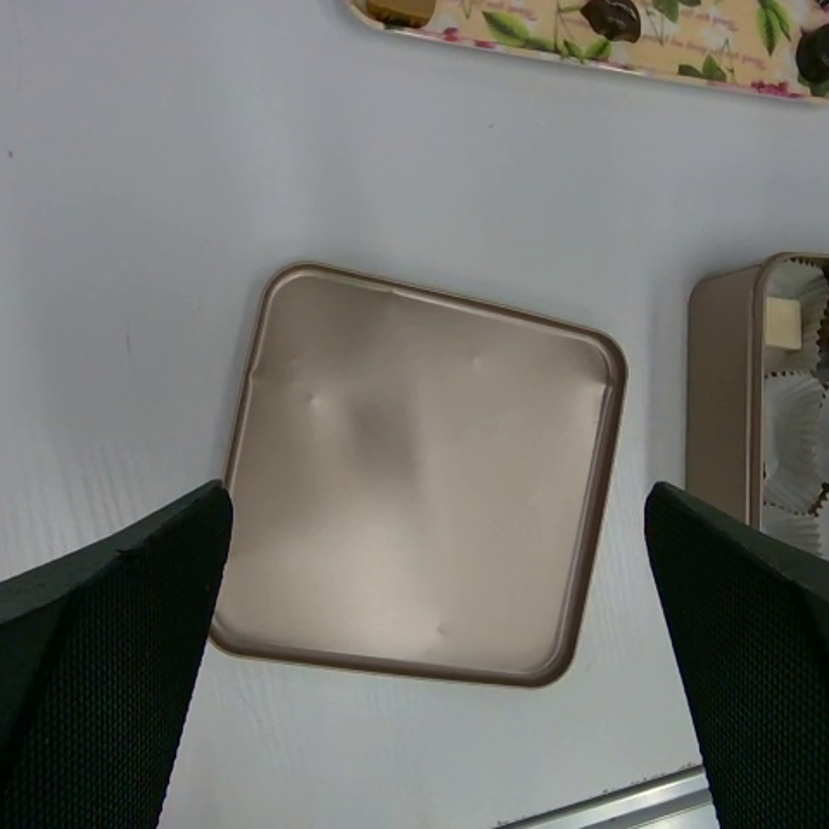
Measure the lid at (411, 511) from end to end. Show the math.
Actual size ≈ 19.0 cm
Edges: (383, 673), (449, 295)
Apparent size = √((449 − 383)² + (673 − 295)²) = 384 px
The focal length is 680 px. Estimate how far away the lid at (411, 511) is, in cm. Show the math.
Distance from the camera = focal length × actual size / apparent size = 680 × 19.0 / 384 = 33.6 cm
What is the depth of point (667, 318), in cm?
36.7
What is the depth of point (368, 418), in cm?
33.0
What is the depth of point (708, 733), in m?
0.115
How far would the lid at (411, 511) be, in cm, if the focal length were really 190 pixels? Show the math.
Distance from the camera = focal length × actual size / apparent size = 190 × 19.0 / 384 = 9.4 cm
